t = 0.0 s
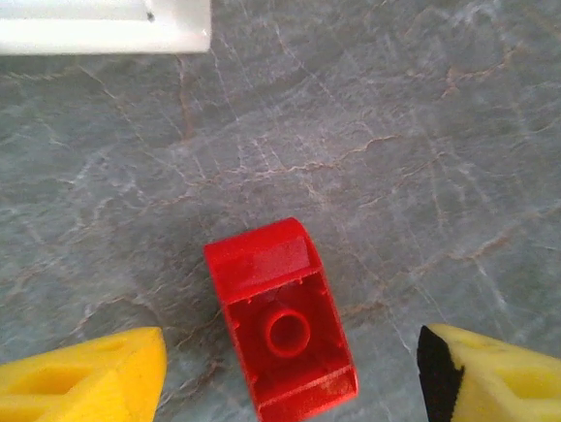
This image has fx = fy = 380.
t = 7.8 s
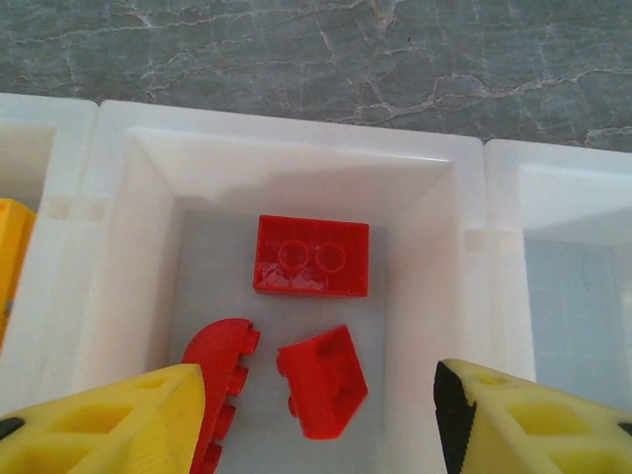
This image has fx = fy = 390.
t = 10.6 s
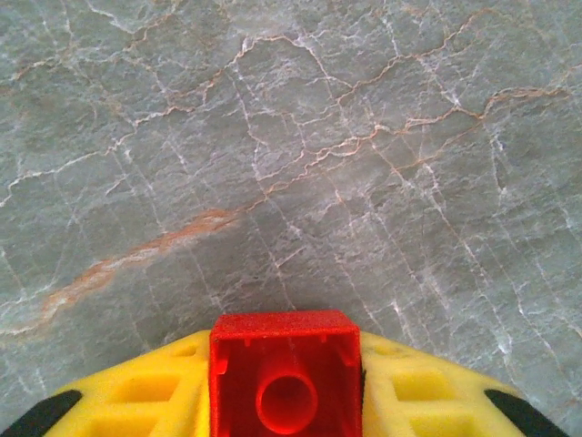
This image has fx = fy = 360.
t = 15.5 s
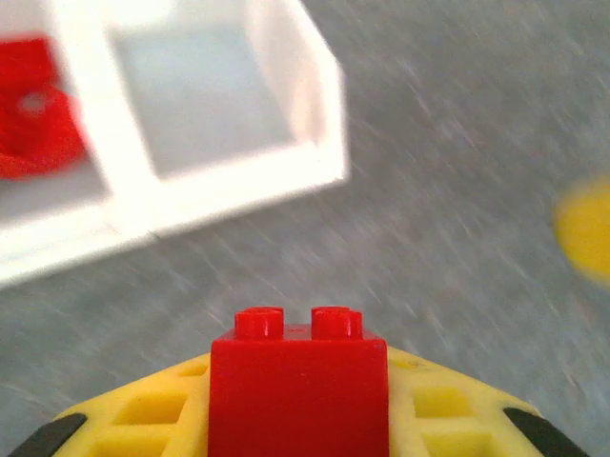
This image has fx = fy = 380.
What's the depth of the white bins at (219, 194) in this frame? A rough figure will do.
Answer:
21 cm.
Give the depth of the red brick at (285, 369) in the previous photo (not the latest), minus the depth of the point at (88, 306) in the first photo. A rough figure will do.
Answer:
-5 cm.
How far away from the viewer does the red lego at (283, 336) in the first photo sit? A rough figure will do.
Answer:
11 cm.
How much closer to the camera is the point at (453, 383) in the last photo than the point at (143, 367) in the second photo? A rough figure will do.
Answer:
7 cm.
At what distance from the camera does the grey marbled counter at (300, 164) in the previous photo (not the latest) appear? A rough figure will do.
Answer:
10 cm.
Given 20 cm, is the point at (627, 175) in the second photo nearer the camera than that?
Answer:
Yes.
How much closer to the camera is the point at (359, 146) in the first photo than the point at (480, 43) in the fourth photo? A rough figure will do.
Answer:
20 cm.
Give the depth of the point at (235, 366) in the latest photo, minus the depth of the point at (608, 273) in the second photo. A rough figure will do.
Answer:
-13 cm.
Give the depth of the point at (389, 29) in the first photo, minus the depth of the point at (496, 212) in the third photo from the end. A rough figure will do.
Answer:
3 cm.
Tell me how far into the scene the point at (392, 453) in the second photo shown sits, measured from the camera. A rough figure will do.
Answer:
16 cm.
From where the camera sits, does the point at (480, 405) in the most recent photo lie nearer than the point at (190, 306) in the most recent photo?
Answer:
Yes.
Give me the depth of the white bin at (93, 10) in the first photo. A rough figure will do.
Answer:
9 cm.
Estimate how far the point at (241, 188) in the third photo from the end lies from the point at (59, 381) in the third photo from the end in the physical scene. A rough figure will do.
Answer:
9 cm.
